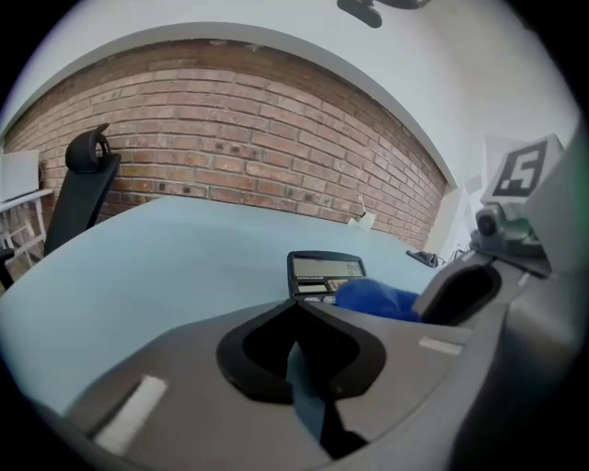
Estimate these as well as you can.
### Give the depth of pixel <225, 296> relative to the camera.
about 0.140 m

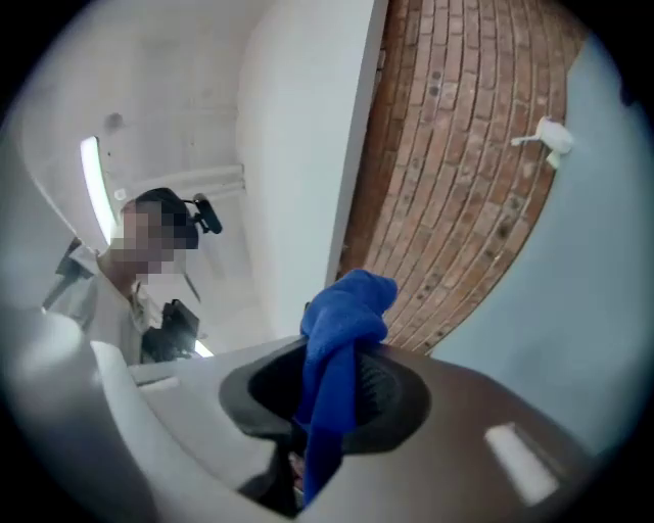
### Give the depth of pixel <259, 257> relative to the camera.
about 1.855 m

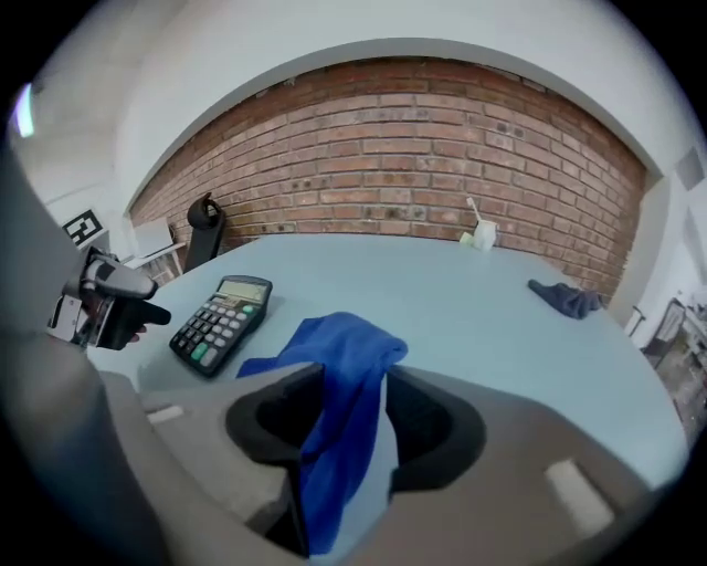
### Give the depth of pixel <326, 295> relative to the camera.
about 0.286 m

